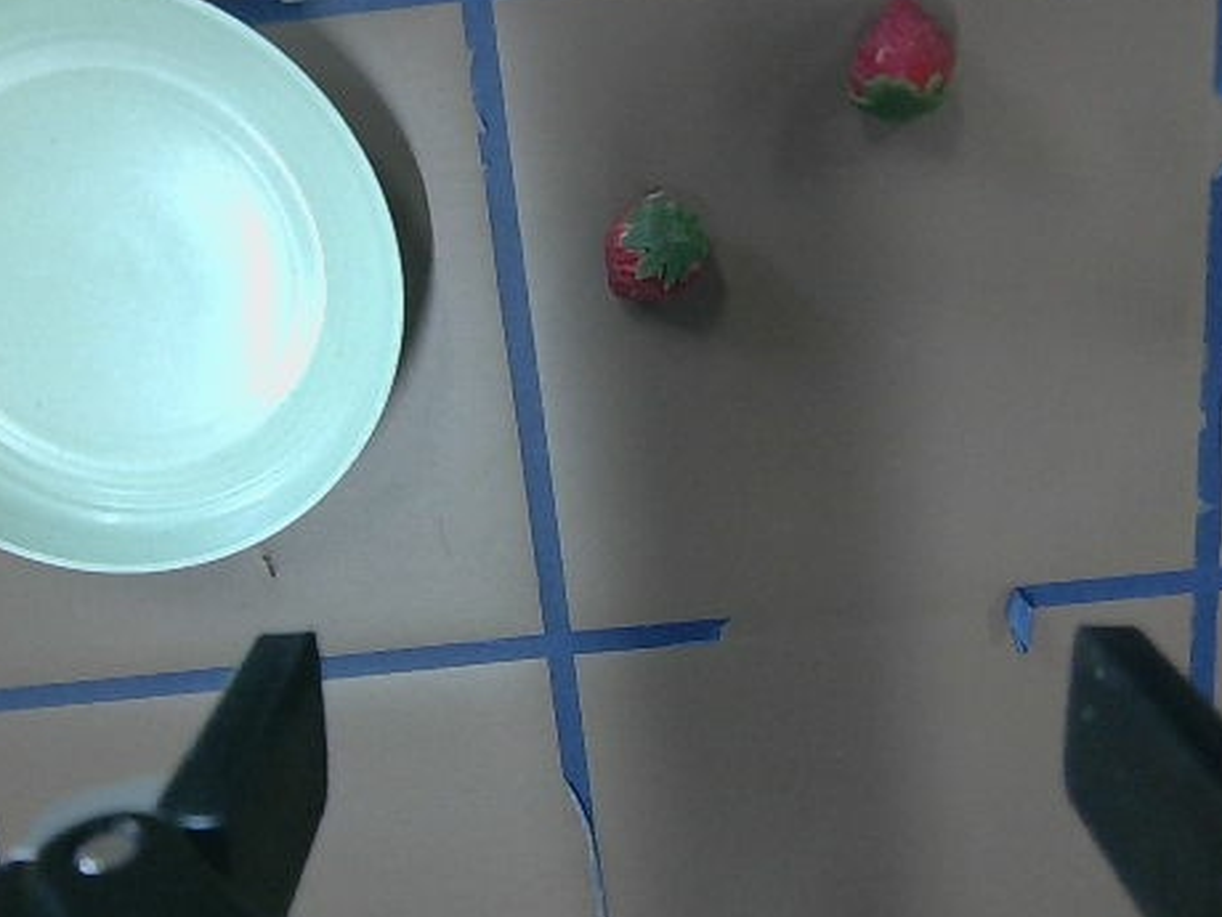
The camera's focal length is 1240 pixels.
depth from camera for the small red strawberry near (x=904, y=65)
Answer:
36.9 cm
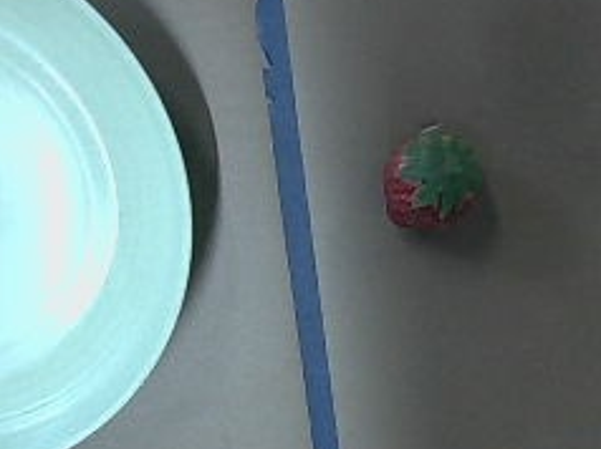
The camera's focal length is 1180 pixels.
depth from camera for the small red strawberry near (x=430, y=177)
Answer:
38.4 cm
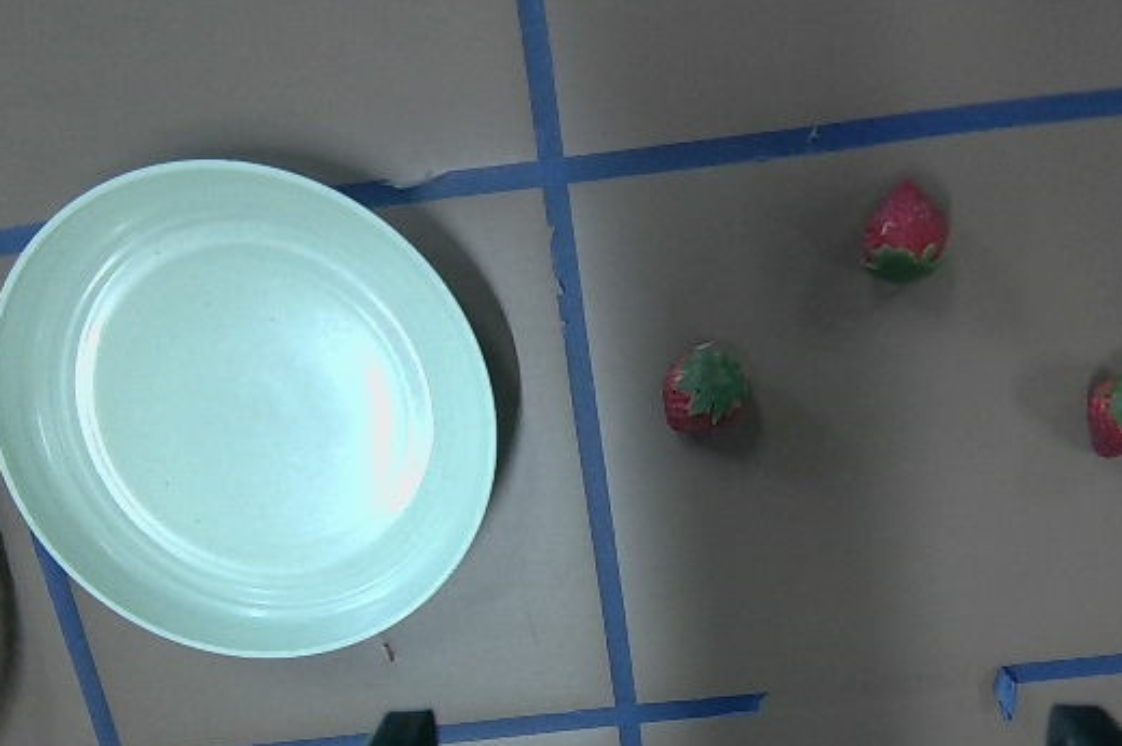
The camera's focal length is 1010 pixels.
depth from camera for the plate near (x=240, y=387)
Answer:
40.3 cm
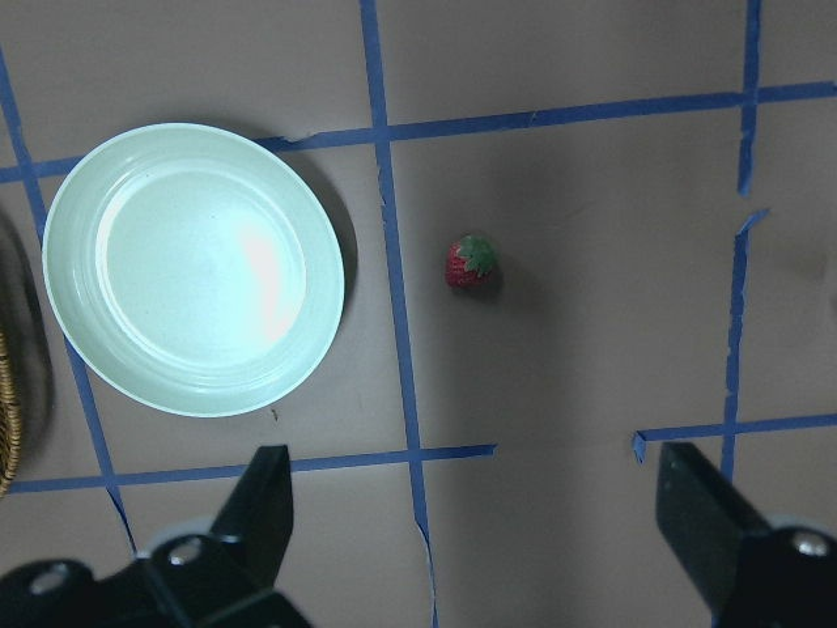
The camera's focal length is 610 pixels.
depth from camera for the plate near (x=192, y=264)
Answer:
41.6 cm
